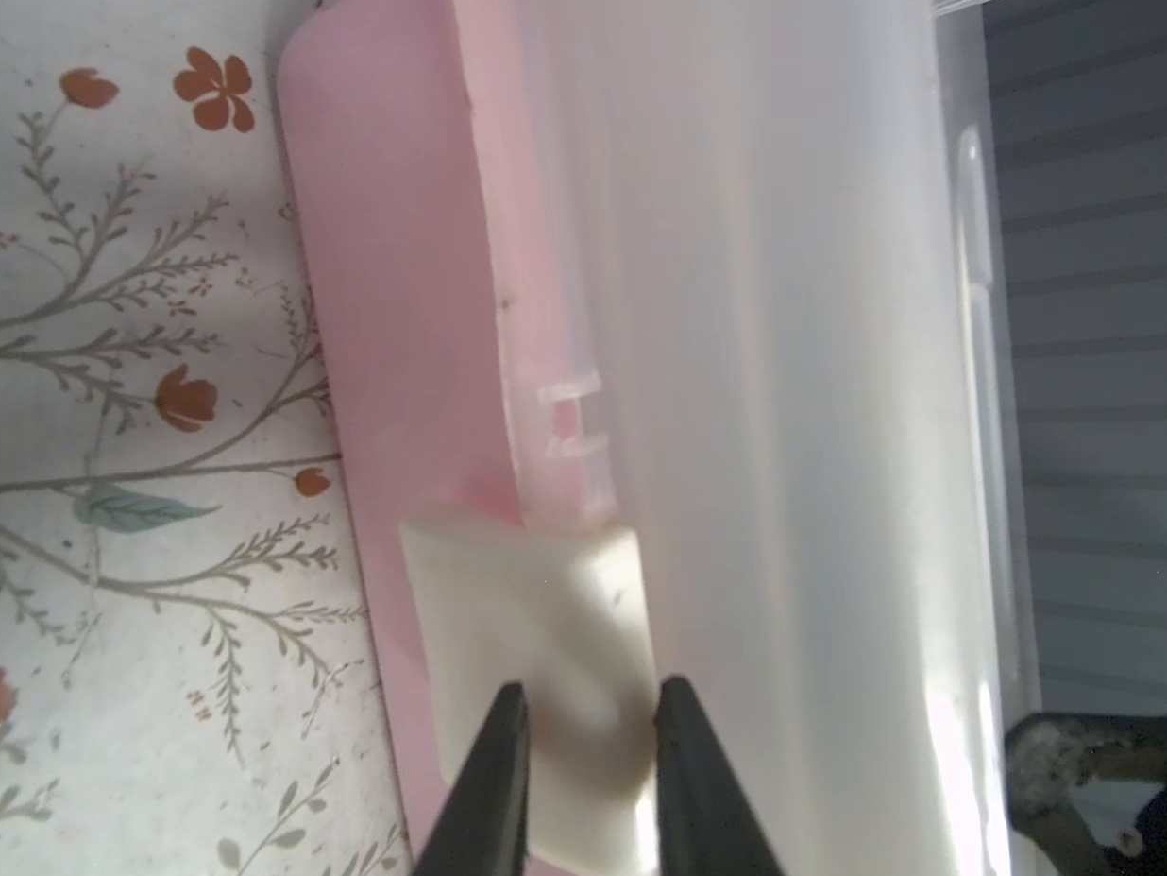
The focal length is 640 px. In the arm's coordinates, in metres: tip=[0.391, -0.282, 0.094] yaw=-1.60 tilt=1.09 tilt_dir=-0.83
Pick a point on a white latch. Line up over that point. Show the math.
White latch: at (535, 619)
Where the gripper would land: (585, 721)
Offset right in the image ~ -0.006 m
Offset up in the image ~ 0.014 m
Image right, in the arm's axes = (cos(yaw), sin(yaw)) = (cos(-1.60), sin(-1.60)) = (-0.029, -1.000)
Image up, in the arm's axes = (-sin(yaw), cos(yaw)) = (1.000, -0.029)
Move = offset right * image right + offset up * image up = -0.006 * (-0.029, -1.000) + 0.014 * (1.000, -0.029) = (0.014, 0.006) m
New position = tip + move = (0.391, -0.282) + (0.014, 0.006) = (0.405, -0.276) m
Length of the move = sqrt(0.014**2 + 0.006**2) = 0.015 m
Lined up already (within 0.02 m)? 0.015 < 0.02, so yes
